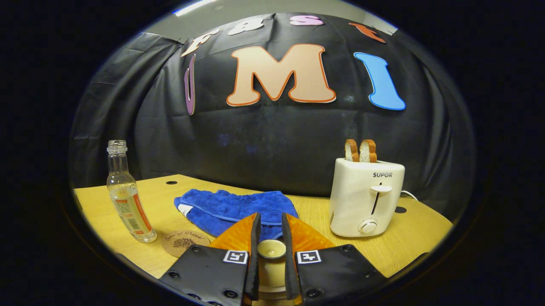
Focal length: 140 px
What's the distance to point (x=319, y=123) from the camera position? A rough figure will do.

The camera is 41 centimeters from point (x=319, y=123).

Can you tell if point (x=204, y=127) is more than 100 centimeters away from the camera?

no

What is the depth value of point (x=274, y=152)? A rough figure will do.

Its depth is about 47 centimeters.

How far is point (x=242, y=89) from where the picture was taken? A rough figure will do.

Estimated at 44 centimeters.

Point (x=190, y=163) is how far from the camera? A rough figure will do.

Approximately 59 centimeters.

